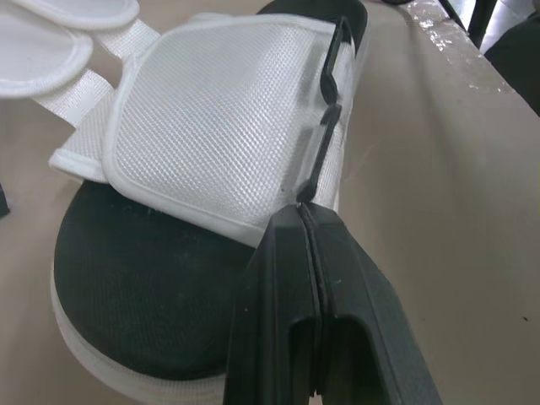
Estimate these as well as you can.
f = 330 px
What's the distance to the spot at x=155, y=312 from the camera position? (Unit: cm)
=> ~9.4 cm
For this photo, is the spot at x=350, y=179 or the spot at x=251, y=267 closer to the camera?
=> the spot at x=251, y=267
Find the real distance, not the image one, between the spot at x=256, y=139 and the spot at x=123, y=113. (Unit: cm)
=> ~5.4 cm
